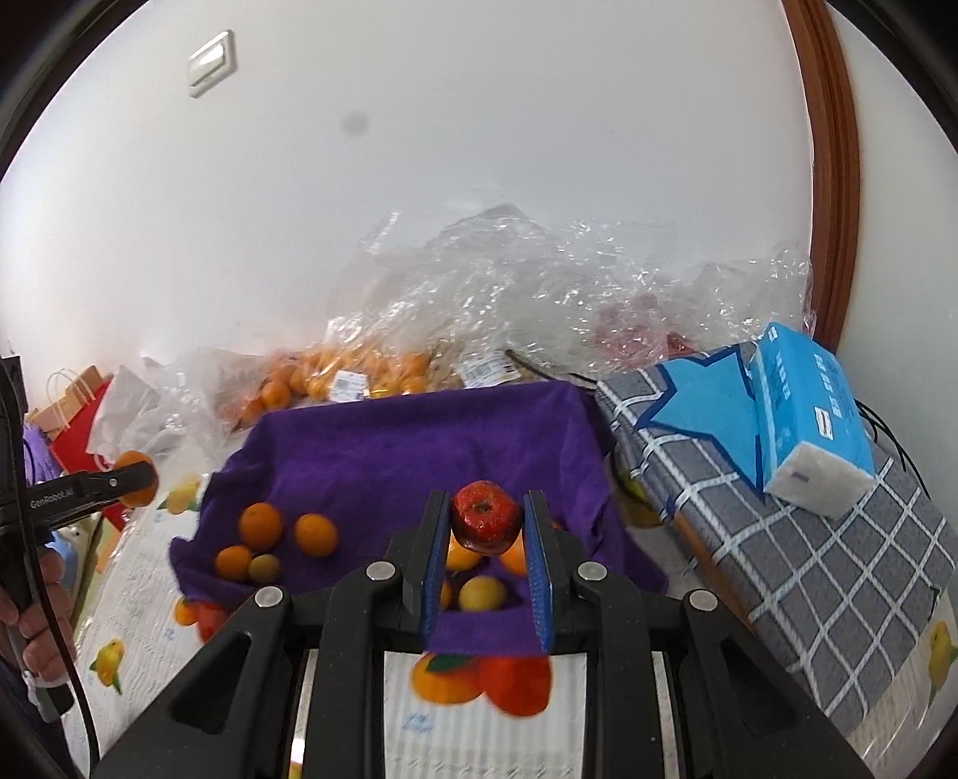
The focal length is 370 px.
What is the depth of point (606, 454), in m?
0.299
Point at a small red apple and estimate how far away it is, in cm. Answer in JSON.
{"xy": [485, 518], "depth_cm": 10.9}
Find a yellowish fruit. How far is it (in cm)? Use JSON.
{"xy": [482, 592], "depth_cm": 19.3}
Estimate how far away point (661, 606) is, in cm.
6.7
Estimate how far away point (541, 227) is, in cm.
38.0
